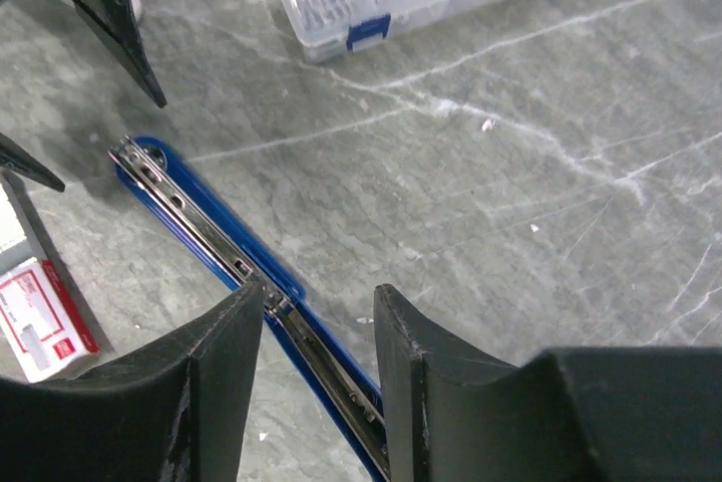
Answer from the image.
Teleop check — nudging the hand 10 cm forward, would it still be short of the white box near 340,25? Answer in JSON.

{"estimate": true}

